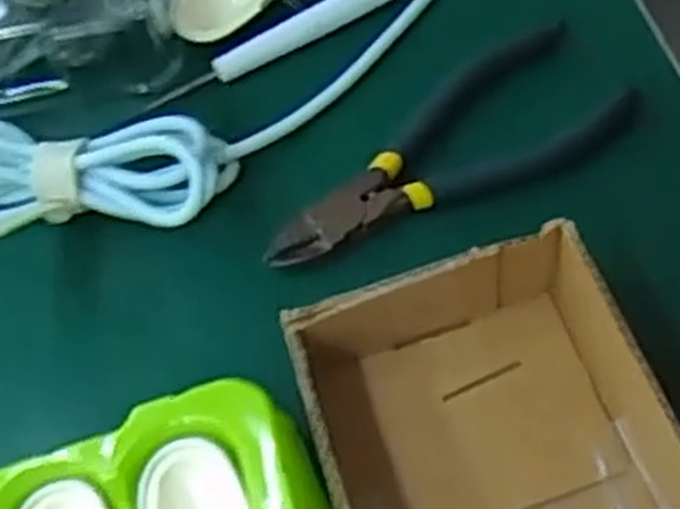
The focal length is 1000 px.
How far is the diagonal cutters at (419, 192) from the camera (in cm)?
31.4
